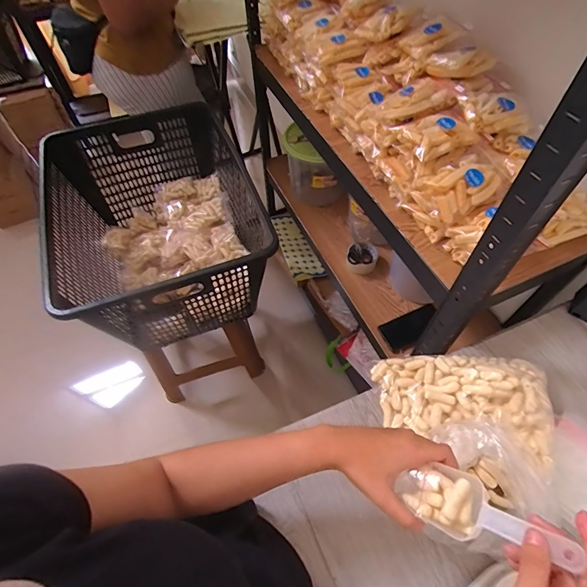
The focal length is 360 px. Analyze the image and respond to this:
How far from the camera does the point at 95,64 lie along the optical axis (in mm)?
1051

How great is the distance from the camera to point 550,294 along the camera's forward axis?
750 millimetres

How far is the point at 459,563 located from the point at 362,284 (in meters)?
0.671

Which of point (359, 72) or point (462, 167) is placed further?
point (359, 72)

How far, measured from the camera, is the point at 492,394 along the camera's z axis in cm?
48.3

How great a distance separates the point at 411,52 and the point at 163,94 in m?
0.869

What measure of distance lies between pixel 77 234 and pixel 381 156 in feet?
2.353

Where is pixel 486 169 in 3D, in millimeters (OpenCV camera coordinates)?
(303, -194, 573)

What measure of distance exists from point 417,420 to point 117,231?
0.937m

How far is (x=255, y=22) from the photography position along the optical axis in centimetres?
99.9

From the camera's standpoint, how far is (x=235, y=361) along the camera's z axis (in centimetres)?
132.9

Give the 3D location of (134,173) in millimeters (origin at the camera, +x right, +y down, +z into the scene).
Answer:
(-462, -350, 1063)

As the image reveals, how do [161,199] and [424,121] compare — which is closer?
[424,121]

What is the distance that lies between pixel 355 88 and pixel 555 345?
0.595 meters

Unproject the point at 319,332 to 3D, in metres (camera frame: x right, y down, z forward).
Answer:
(0.109, 0.166, 1.545)

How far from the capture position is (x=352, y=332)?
1.279 metres

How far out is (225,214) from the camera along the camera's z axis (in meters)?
1.022

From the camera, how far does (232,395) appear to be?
1.415m

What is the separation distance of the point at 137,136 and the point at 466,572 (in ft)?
3.780

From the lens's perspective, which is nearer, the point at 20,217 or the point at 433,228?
the point at 433,228

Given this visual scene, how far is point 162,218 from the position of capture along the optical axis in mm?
1083

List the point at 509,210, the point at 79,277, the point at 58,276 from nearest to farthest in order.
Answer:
the point at 509,210 < the point at 58,276 < the point at 79,277

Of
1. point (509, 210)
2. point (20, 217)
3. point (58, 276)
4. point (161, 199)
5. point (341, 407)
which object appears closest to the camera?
point (509, 210)
